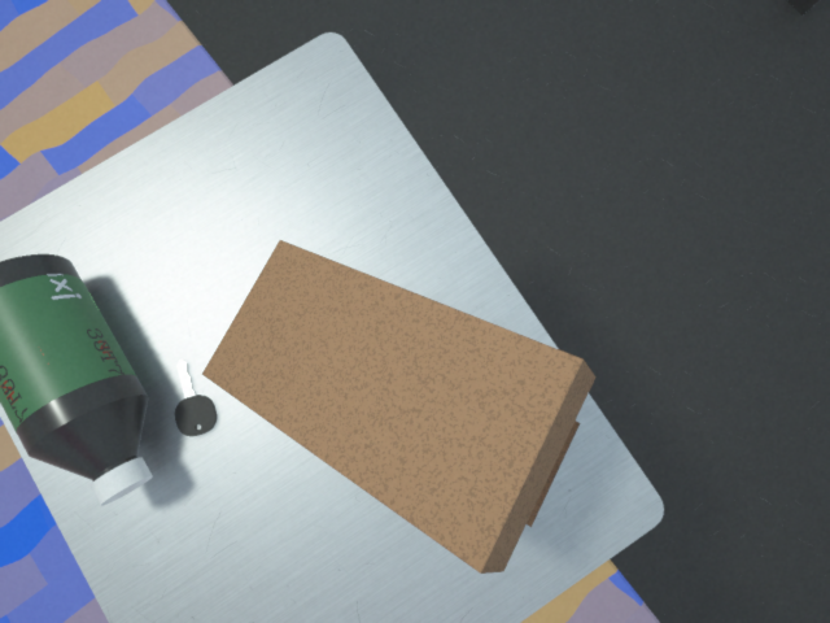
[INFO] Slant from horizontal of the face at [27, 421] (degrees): 22 degrees
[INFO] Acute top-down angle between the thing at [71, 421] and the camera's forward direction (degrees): 33 degrees
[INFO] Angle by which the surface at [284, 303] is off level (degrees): 31 degrees
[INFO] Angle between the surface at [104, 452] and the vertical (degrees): 48 degrees
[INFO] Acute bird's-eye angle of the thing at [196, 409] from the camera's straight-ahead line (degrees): 18 degrees
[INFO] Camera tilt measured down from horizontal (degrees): 81 degrees
